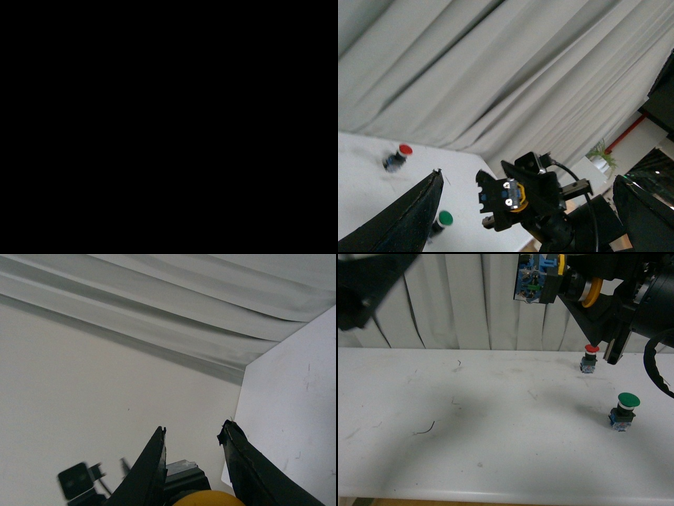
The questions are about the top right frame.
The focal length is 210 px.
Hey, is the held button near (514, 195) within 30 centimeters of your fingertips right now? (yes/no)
Yes
